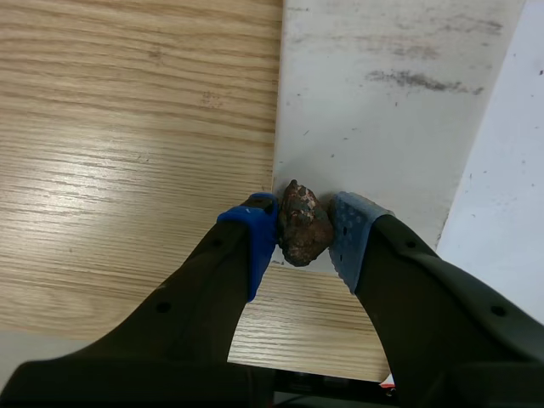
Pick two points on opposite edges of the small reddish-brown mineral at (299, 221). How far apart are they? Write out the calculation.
True size ≈ 2.0 cm
Opposite edges: (278, 231), (325, 211)
Apparent size = √((325 − 278)² + (231 − 211)²) = 51 px
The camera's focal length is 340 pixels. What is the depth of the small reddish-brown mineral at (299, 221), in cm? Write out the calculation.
Distance = focal length × true size / apparent size = 340 × 2.0 / 51 = 13.3 cm
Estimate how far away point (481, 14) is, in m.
0.085
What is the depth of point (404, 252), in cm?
9.4
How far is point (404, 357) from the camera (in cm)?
9.7
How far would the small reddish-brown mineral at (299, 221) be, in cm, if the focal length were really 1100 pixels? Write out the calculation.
Distance = focal length × true size / apparent size = 1100 × 2.0 / 51 = 43.1 cm
